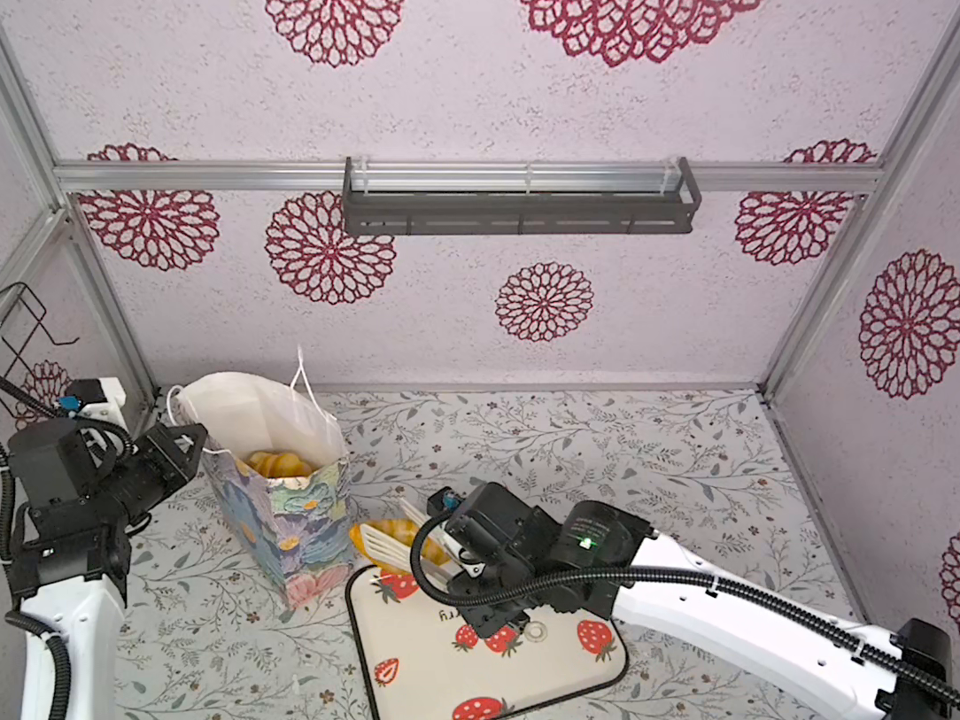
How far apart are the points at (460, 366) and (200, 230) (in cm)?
50.6
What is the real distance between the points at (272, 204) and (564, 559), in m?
0.757
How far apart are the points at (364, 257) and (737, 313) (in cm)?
66.0
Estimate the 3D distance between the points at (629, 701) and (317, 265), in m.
0.809
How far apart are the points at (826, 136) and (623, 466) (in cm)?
55.8
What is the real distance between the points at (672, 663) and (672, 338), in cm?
59.8
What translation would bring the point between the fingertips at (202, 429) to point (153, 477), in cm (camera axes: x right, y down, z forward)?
-1.5, 5.3, -9.8
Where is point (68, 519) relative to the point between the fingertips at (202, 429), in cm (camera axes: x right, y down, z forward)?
-4.9, 8.5, -19.2
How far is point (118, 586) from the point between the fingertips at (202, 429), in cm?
24.6
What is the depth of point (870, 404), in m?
1.020
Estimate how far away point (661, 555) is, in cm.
49.9
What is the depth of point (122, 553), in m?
0.575
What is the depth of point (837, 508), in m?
1.118
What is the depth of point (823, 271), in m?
1.081
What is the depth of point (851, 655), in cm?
43.8
